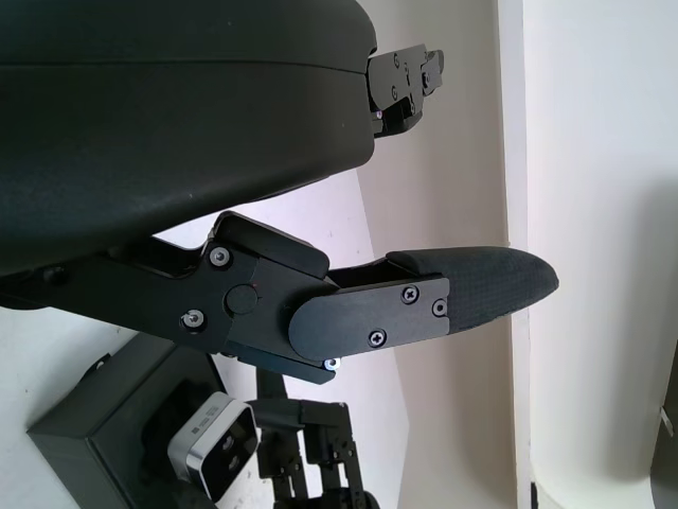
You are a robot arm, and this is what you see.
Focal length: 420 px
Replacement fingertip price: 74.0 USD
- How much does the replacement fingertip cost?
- The replacement fingertip costs 74.0 USD.
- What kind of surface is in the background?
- The background is made up of plain white and pale surfaces.
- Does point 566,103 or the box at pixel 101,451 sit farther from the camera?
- The more distant is point 566,103.
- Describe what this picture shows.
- Black robotic fingers reach across the view in front of pale surfaces, with a black box-shaped object, a small silver device and another black mechanical part at the lower left.
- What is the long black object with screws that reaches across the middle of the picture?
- It is a black robotic finger with a dark, textured tip.
